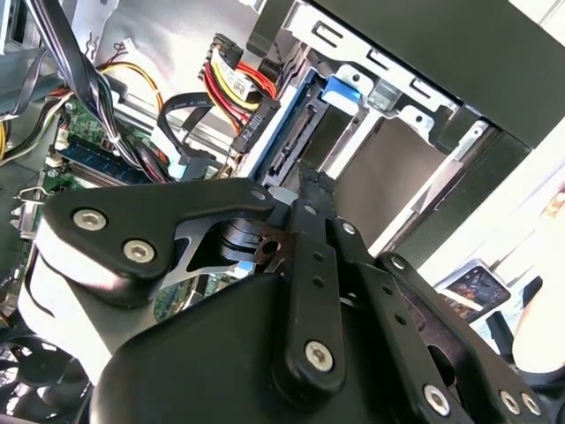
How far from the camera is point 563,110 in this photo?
14.4 centimetres

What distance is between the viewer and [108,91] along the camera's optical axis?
233 mm

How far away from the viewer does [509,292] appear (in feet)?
1.367

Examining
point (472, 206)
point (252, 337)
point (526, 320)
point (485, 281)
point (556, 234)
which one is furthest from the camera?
point (526, 320)

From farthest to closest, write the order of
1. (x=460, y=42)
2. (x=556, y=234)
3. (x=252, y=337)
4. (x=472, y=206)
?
(x=556, y=234), (x=472, y=206), (x=460, y=42), (x=252, y=337)

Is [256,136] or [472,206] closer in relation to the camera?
[256,136]

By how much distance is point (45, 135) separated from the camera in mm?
315

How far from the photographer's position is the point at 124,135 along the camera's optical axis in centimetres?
25.0

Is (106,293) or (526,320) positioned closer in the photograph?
(106,293)

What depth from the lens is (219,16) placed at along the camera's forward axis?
0.913 ft

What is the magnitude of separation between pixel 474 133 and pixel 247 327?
0.451 ft

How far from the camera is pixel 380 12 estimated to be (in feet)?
0.415

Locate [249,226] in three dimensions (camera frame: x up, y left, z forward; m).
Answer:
(-0.005, 0.010, 0.113)

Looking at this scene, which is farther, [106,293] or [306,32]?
[306,32]

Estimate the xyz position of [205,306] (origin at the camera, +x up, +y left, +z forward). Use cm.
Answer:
(-2.0, 1.6, 7.2)

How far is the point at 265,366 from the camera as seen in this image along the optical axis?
2.57 inches

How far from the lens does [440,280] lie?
1.364 feet

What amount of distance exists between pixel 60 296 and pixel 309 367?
0.053 m

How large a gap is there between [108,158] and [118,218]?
26.8 cm

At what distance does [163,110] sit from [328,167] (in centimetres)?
8.6

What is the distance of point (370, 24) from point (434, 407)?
0.406 feet

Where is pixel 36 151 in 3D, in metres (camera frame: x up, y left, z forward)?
(0.055, 0.230, 0.326)

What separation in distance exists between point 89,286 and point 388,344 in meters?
0.063
